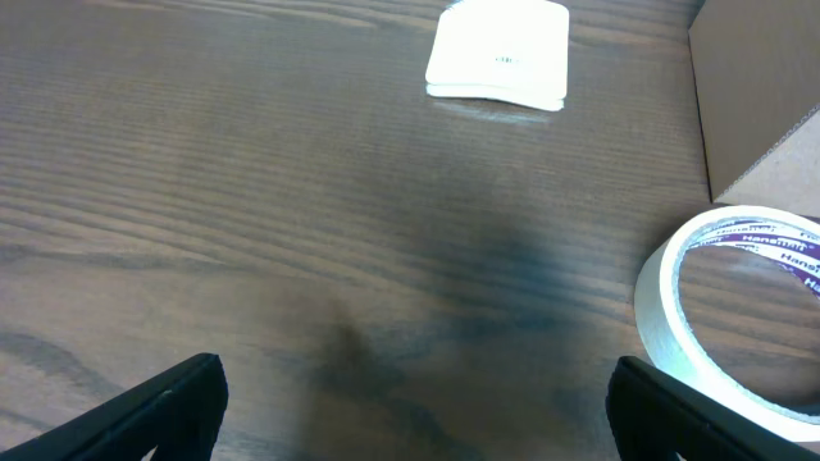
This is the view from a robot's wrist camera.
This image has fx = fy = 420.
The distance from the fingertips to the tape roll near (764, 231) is 0.177 meters.
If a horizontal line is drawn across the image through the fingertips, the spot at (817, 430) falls below it.
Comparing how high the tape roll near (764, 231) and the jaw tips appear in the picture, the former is higher.
